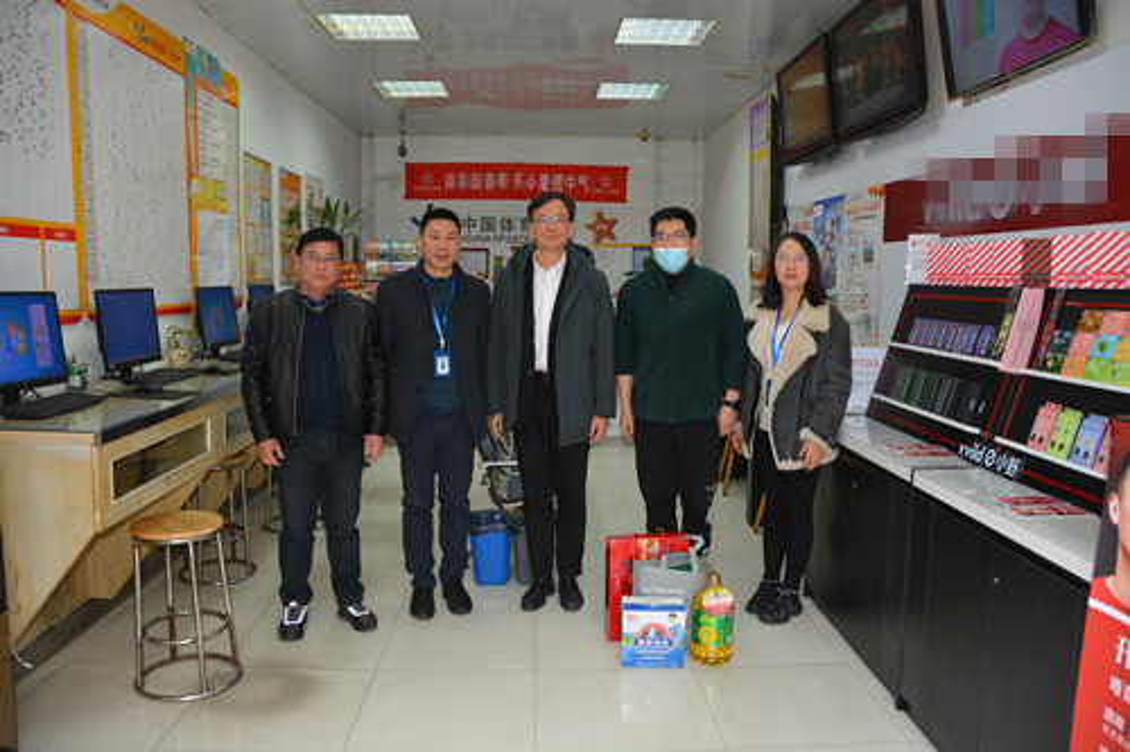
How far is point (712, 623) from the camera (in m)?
3.22
